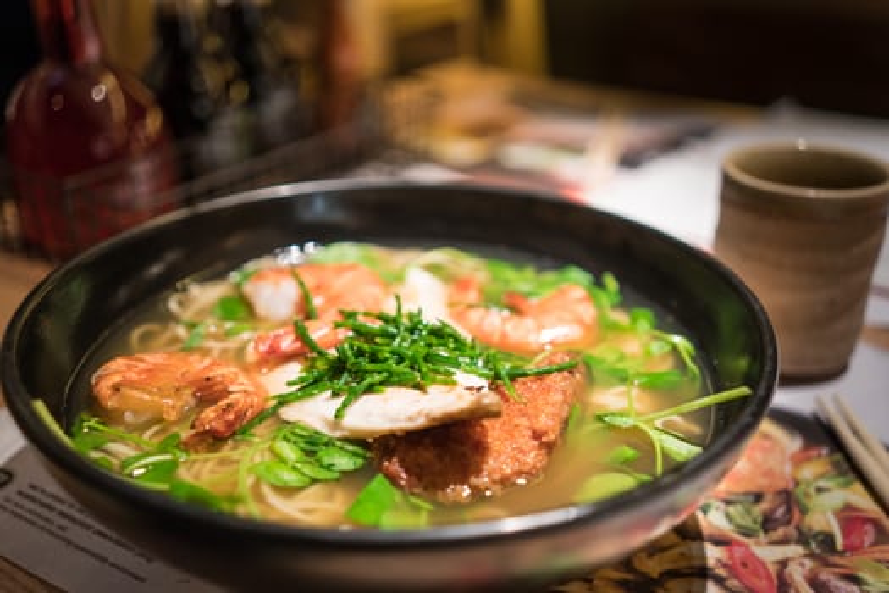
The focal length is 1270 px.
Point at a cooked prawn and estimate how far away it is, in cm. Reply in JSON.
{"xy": [180, 390], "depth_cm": 38.1}
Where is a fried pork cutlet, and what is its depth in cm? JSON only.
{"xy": [485, 443], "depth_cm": 34.8}
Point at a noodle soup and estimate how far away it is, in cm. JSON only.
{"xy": [392, 390], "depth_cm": 35.9}
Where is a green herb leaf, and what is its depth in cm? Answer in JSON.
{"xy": [605, 487], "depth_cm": 34.6}
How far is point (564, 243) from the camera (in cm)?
46.7
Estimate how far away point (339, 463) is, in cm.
34.9
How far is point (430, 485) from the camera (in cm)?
34.0
